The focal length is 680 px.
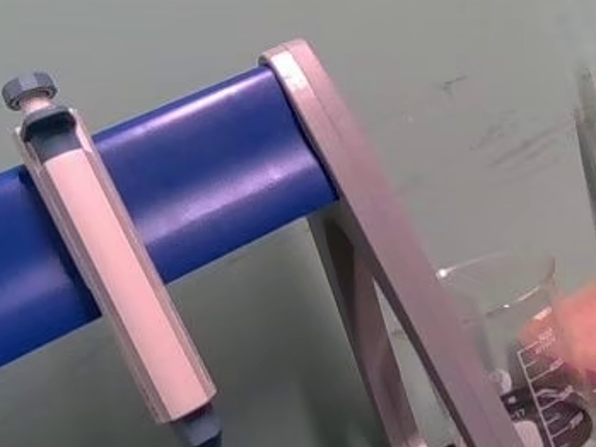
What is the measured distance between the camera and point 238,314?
40.0 cm

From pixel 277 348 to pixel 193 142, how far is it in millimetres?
211

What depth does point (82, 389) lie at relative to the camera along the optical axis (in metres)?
0.383

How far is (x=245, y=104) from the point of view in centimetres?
23.1

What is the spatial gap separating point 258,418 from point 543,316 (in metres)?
0.181

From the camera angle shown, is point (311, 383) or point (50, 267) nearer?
point (50, 267)

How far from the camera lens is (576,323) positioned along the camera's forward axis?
39.5 cm

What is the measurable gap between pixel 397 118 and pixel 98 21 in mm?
172

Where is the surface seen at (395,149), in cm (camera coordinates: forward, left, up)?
(40.2, -5.9, 4.4)

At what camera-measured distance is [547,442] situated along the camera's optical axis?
340mm

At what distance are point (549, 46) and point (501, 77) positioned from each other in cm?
3.9

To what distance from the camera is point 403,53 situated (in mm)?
393

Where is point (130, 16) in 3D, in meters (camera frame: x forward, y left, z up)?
(0.353, 0.085, 0.106)

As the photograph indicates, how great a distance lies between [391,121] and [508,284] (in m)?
0.121

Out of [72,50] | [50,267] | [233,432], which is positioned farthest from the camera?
[233,432]

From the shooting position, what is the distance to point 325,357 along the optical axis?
1.367 ft

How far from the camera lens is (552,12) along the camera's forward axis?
410 mm

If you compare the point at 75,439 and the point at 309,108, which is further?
the point at 75,439

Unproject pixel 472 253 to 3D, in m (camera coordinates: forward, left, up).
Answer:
(0.426, -0.112, -0.019)

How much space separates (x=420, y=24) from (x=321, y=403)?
0.238 meters

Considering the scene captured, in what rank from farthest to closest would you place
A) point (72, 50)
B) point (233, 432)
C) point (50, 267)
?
1. point (233, 432)
2. point (72, 50)
3. point (50, 267)

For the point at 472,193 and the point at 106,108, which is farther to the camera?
the point at 472,193

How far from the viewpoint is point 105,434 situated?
1.279ft
